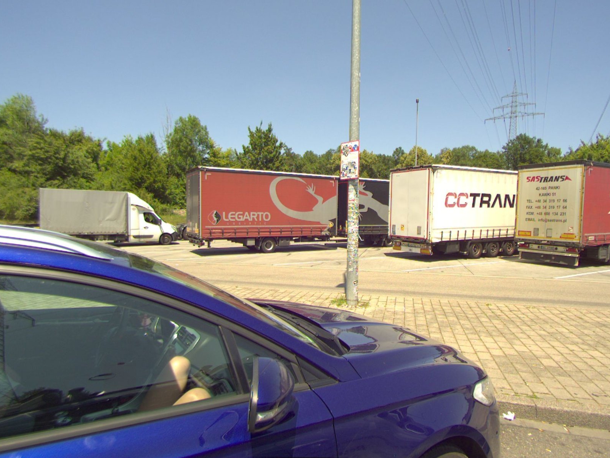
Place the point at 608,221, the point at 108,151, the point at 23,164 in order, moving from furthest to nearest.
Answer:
the point at 108,151 → the point at 23,164 → the point at 608,221

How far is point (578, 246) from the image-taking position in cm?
1703

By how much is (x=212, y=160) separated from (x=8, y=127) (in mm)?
21585

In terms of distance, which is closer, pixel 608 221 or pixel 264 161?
pixel 608 221

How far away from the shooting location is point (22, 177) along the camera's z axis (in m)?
35.1

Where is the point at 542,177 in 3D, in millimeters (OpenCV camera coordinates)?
(9687, -2027, 15386)

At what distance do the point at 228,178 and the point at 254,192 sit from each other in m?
1.42

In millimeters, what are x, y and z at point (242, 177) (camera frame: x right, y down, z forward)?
(-3048, -2423, 18295)

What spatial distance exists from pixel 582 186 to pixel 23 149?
45.0 metres

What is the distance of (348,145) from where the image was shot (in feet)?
21.3

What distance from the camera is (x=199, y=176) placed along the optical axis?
17.2 m

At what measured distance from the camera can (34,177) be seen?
35439 mm

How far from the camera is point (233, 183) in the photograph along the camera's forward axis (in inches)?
711

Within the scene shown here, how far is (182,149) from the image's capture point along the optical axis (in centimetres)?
4671

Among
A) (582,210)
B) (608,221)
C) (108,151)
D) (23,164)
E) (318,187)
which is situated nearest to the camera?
(582,210)

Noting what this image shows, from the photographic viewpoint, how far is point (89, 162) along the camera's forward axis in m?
41.1

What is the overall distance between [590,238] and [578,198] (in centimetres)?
187

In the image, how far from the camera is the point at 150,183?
36.8 meters

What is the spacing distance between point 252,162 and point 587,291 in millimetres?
42550

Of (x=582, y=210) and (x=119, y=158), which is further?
(x=119, y=158)

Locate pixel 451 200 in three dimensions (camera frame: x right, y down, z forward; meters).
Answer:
(6.50, -1.19, 16.67)

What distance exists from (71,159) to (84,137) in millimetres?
9862

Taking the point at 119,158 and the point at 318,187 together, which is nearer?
the point at 318,187
